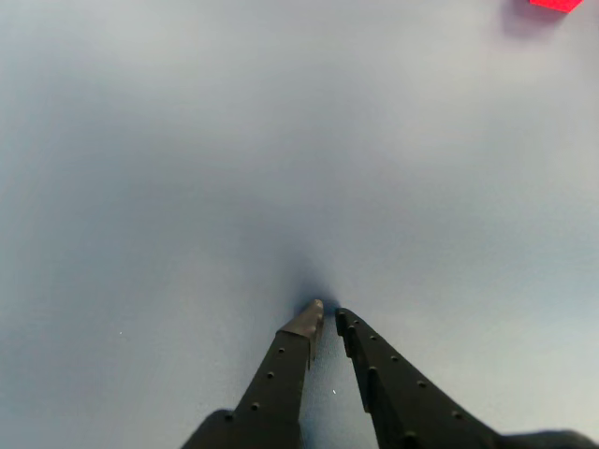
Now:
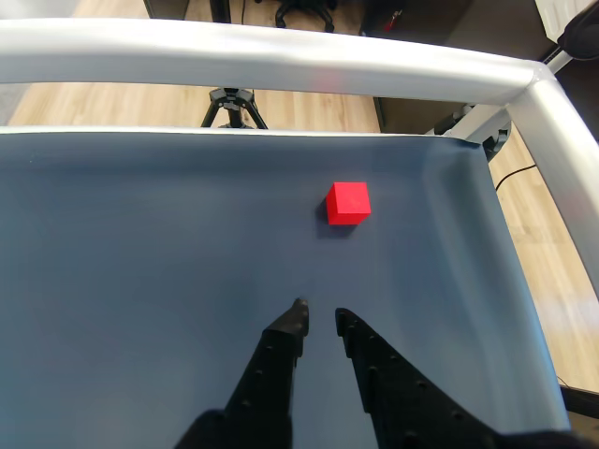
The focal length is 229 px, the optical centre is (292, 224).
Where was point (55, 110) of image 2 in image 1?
out of view
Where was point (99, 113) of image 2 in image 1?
out of view
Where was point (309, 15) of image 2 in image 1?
out of view
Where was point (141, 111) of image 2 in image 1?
out of view
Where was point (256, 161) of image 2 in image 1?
out of view
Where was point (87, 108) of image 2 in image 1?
out of view
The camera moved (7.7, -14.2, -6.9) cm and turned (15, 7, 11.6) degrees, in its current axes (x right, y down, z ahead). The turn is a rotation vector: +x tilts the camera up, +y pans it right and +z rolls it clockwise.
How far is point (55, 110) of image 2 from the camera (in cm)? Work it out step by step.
Match in image 1: out of view, so can't triangulate
Estimated depth ≈ 90.1 cm
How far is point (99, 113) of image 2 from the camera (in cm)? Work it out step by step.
Match in image 1: out of view, so can't triangulate
Estimated depth ≈ 91.9 cm
